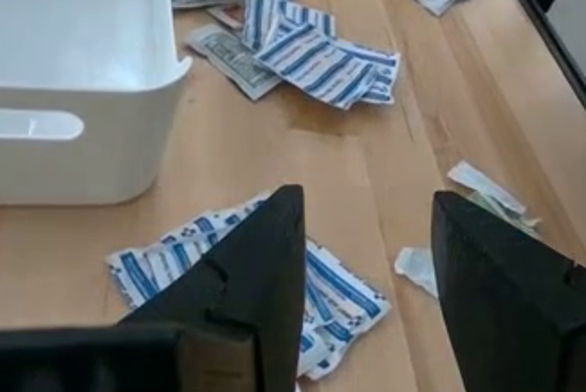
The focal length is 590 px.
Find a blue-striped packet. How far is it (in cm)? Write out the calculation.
Pixel: (303, 55)
Opposite edges: (276, 38), (363, 94)
Span in the image = sqrt((363 - 276)**2 + (94 - 38)**2) = 103 px
Actual span ~ 6.4 cm
Distance from the camera = focal length * actual span / span in the image = 590 * 6.4 / 103 = 36.7 cm
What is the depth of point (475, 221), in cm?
9.0
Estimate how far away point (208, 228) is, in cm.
26.8
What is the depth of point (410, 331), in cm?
26.4
